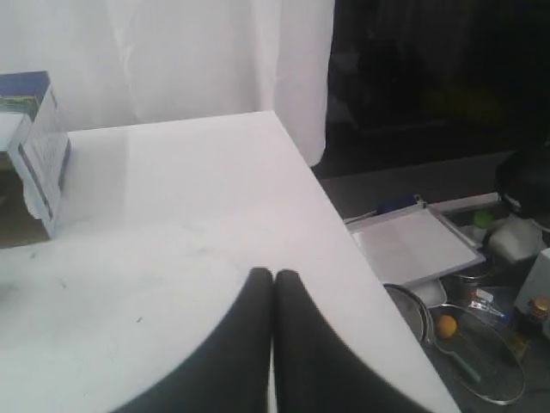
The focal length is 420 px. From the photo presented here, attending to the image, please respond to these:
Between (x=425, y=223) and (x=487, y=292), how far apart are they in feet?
1.037

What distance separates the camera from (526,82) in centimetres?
232.8

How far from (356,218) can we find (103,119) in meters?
1.085

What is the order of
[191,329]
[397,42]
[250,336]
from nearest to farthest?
1. [250,336]
2. [191,329]
3. [397,42]

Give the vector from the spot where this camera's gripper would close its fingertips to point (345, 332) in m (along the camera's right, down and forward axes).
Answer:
(0.074, 0.115, 0.315)

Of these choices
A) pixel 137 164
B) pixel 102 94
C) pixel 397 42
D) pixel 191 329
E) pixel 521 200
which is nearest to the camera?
pixel 191 329

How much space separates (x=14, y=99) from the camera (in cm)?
54.2

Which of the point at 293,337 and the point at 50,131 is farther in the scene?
the point at 50,131

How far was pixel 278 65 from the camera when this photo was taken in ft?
2.829

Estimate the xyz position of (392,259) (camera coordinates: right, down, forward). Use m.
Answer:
(0.411, 0.246, 1.469)

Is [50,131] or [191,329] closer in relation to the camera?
[191,329]

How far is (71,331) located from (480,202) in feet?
5.925

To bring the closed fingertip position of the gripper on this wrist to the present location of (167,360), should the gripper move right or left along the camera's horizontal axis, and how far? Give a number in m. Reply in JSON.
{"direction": "left", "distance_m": 0.101}

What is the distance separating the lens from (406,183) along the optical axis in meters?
2.012

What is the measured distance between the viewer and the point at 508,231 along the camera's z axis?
157.4cm

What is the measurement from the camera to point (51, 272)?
49.5 cm

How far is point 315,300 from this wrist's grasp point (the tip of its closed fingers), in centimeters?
36.2

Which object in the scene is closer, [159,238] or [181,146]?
[159,238]

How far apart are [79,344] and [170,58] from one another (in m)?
0.556

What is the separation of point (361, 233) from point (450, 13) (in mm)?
1179

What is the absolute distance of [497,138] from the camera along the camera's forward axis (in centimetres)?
236.9

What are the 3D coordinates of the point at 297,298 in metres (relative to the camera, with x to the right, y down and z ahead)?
(0.006, 0.025, 0.098)

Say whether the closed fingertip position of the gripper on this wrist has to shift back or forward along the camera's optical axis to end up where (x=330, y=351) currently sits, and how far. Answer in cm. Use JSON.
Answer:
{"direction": "back", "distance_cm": 4.3}

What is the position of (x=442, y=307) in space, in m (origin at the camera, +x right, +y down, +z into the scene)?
(0.553, 0.391, 1.399)

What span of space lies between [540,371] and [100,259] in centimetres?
133.2

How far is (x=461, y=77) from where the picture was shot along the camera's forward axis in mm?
2208

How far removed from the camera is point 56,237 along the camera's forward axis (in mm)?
544
